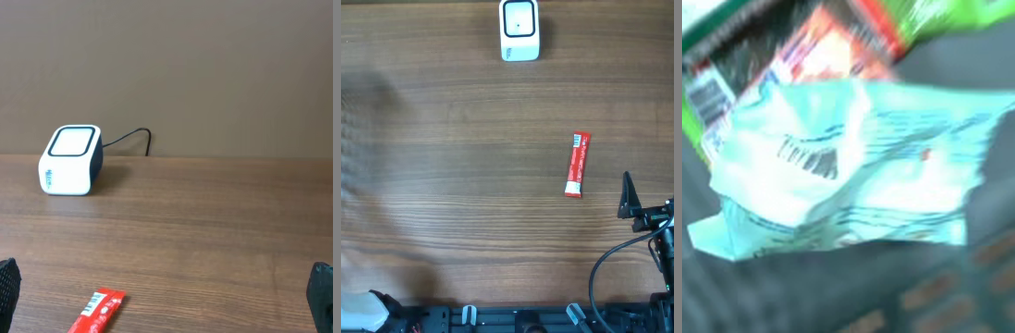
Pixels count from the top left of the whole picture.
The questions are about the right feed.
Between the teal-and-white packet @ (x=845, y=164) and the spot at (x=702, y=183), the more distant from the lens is the spot at (x=702, y=183).
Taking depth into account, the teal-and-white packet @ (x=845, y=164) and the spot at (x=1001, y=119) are 9.4 centimetres apart.
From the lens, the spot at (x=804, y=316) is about 27.6 centimetres away.
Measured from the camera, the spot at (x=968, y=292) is 23.7 centimetres away.
